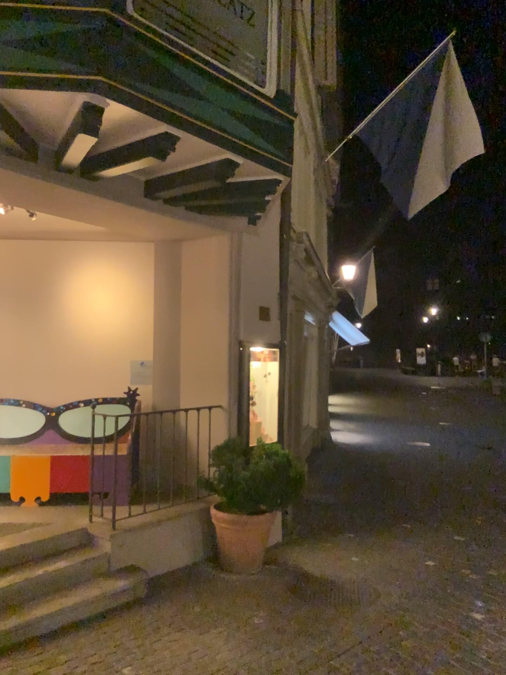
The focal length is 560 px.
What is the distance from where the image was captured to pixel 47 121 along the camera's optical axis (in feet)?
10.7

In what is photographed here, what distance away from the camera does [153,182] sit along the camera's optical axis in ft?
13.3

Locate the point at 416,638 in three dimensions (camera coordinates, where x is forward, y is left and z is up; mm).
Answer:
(3525, -1031, -1929)

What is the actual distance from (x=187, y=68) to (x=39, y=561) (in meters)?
3.37

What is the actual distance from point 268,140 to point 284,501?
9.48ft

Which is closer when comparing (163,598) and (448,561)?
(163,598)

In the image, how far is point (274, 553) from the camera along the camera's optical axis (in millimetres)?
4828

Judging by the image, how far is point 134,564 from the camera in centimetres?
425

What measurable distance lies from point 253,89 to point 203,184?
2.44 ft

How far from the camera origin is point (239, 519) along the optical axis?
453 cm

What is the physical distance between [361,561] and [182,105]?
382 centimetres

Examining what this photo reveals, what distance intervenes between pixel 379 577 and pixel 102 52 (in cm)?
414

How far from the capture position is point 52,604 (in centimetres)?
357

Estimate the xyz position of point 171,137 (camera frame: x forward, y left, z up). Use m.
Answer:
(3.48, 0.50, 1.19)

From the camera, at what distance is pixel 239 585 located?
166 inches

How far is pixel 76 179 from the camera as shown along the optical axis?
152 inches

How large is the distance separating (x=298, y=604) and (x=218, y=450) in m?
1.34

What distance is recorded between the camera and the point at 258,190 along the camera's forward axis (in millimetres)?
4441

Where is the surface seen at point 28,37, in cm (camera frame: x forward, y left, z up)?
(294, 116, 153)
